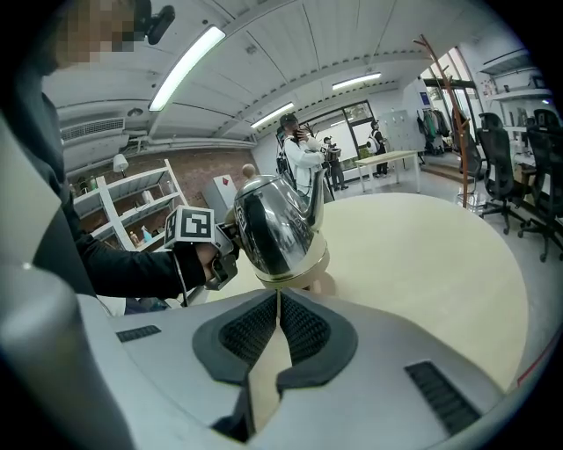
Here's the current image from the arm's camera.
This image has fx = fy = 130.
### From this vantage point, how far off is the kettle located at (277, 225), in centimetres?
19.3

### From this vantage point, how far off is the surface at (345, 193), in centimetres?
327.1

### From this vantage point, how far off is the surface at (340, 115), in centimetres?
359.7

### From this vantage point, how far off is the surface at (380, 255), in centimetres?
29.7

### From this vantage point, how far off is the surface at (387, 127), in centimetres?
289.4

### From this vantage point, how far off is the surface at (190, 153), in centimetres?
261.4

